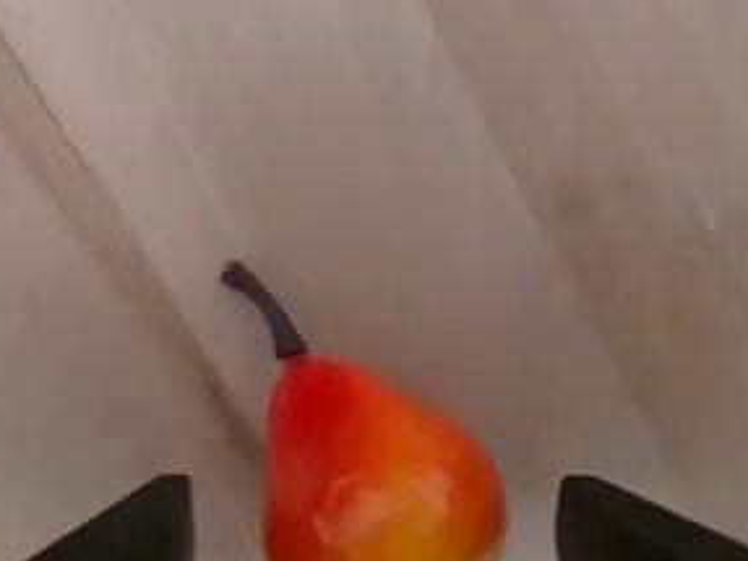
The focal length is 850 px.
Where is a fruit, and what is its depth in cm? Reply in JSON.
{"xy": [387, 504], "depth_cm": 9.0}
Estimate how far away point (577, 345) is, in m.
0.111
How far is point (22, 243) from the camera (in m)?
0.107
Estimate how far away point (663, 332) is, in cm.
11.1
